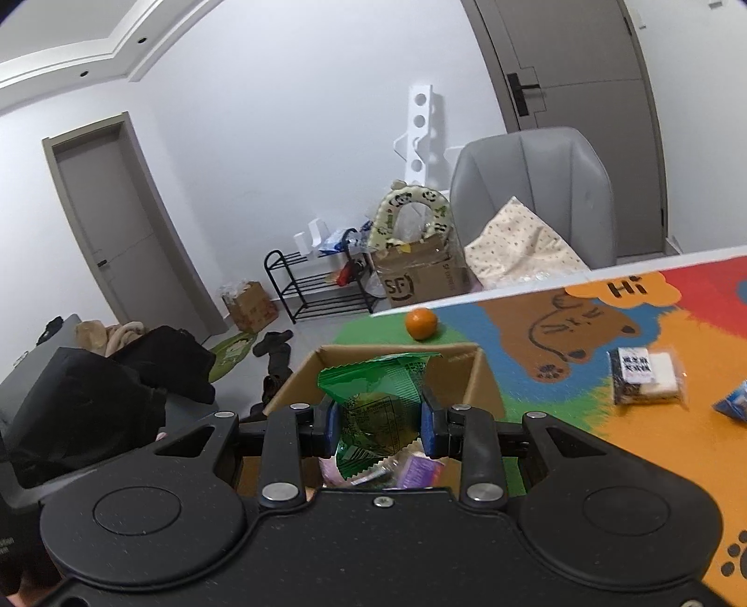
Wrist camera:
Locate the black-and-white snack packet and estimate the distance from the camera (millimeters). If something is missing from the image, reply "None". (647, 376), 230 mm
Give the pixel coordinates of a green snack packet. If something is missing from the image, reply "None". (378, 402)
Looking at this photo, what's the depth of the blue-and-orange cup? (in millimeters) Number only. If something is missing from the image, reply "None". None
